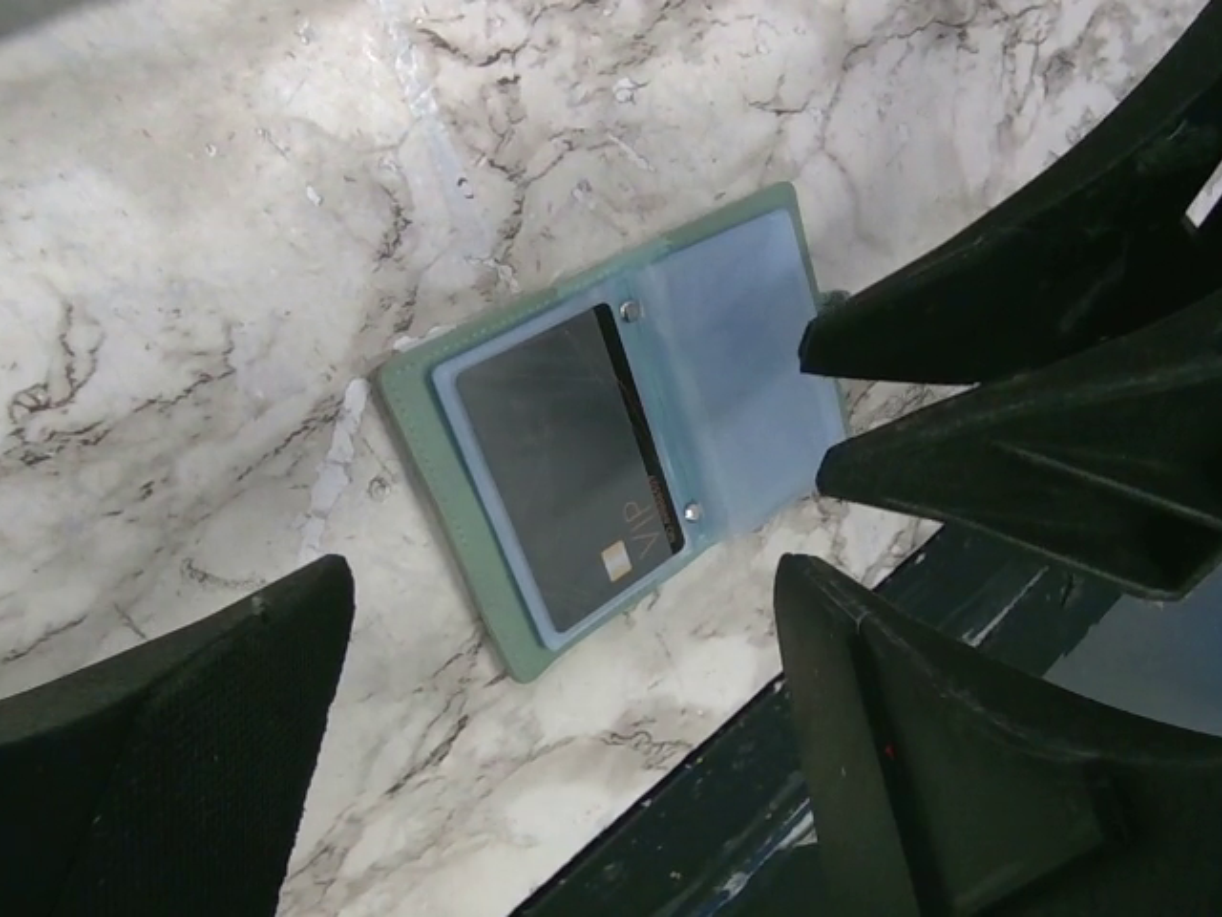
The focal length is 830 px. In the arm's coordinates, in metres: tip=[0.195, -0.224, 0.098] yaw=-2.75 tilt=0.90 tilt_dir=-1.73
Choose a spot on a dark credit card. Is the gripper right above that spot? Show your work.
Dark credit card: pixel (547, 396)
Going straight down, the gripper lands at: (388, 497)
Error right in the image ≈ 0.044 m
Error up in the image ≈ 0.026 m
Image right, in the arm's axes = (cos(yaw), sin(yaw)) = (cos(-2.75), sin(-2.75)) = (-0.924, -0.382)
Image up, in the arm's axes = (-sin(yaw), cos(yaw)) = (0.382, -0.924)
Move = error right · image right + error up · image up = 0.044 · (-0.924, -0.382) + 0.026 · (0.382, -0.924) = (-0.031, -0.041) m
Target = tip + move = (0.195, -0.224) + (-0.031, -0.041) = (0.164, -0.265) m
Length of the move = √((-0.031)² + (-0.041)²) = 0.051 m
Lined up (within 0.02 m)? 0.051 ≥ 0.02, so no
